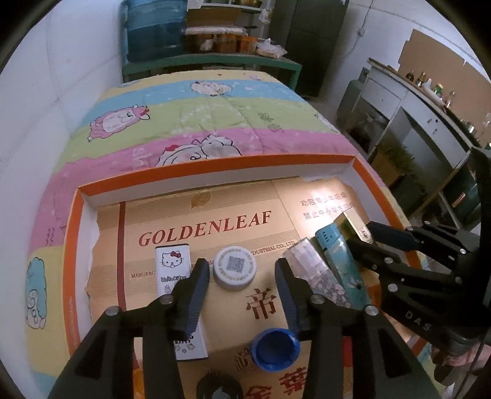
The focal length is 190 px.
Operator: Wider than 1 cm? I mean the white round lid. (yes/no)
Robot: Yes
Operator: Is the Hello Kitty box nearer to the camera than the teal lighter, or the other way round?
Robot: The Hello Kitty box
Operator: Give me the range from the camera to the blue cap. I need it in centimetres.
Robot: 9.8 cm
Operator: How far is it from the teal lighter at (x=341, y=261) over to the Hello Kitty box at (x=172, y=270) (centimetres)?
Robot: 12.5 cm
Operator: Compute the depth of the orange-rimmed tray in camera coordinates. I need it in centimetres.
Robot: 16.6 cm
